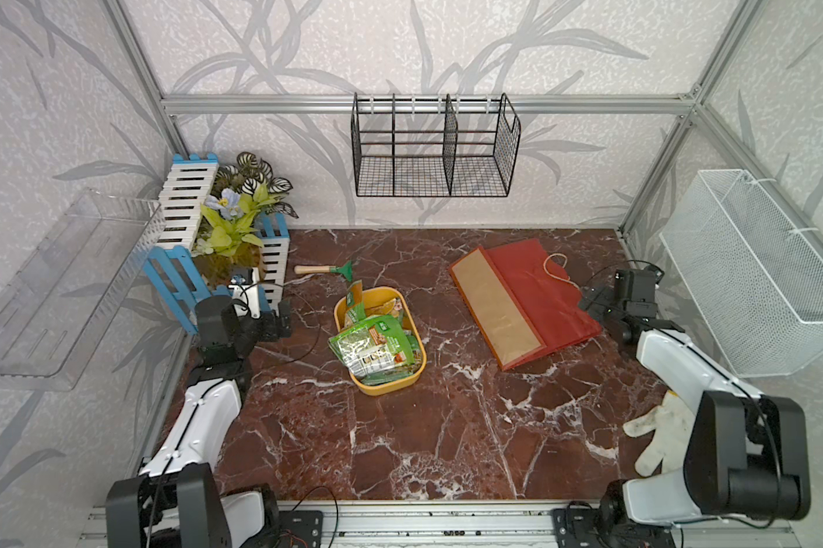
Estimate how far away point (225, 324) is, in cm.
65.9
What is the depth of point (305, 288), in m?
1.105
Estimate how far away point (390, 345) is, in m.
0.902
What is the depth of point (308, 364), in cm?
96.2
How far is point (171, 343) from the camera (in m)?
1.043
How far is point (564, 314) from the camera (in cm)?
101.2
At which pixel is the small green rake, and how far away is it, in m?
(347, 271), 1.161 m
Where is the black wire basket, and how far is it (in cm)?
(400, 146), 107.8 cm
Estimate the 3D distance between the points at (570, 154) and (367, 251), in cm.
59.0
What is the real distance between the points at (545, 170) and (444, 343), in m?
0.533
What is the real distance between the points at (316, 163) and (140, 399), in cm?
67.6
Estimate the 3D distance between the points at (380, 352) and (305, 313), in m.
0.256
